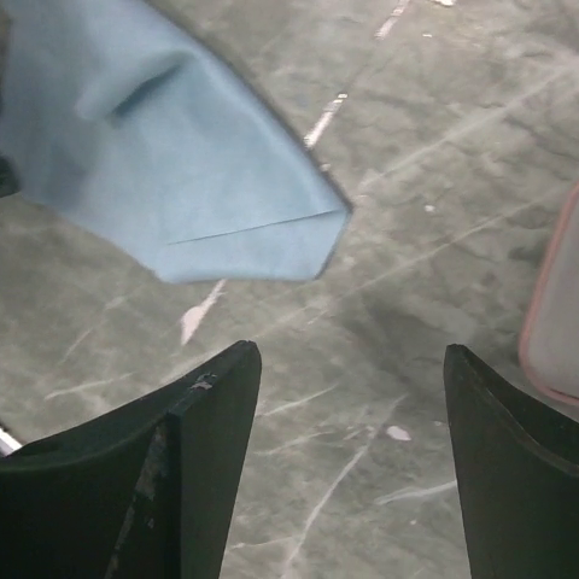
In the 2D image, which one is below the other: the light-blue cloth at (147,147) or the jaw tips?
the jaw tips
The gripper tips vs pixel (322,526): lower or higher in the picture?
higher
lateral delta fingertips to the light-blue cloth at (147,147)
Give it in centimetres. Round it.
7 centimetres left
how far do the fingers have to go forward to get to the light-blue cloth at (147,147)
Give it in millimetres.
74 millimetres
